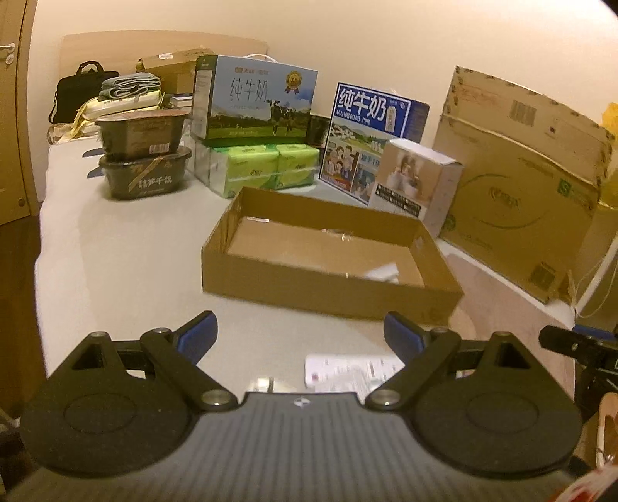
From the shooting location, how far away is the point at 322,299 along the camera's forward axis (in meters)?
0.341

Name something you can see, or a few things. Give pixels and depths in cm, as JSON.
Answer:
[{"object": "white product box", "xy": [417, 181], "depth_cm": 49.9}, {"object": "shallow open cardboard tray", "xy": [270, 288], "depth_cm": 33.5}, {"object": "blue milk box", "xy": [371, 127], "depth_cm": 62.8}, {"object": "large cardboard box", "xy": [518, 185], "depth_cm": 45.3}, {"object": "white printed packet", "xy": [349, 375], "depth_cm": 26.8}]

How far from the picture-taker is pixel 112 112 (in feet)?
2.820

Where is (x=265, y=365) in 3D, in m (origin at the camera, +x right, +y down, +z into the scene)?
(-0.037, 0.124, 0.277)

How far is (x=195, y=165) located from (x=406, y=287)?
55.9 centimetres

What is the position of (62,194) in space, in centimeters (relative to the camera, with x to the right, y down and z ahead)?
(-55.4, -11.7, 49.0)

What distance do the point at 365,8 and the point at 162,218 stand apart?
57.25 inches

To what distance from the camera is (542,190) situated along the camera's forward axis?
1.357ft

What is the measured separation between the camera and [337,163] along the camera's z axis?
0.735m

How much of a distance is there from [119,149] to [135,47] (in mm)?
1176

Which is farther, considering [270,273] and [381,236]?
[381,236]

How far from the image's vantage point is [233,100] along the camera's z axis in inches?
21.34

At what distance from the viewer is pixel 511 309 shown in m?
0.426

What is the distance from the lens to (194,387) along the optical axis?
0.062 meters

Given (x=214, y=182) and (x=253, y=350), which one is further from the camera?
(x=214, y=182)

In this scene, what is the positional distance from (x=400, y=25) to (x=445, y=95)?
428 millimetres

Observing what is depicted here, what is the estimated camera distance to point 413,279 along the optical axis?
1.493ft

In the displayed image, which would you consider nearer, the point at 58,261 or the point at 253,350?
the point at 253,350
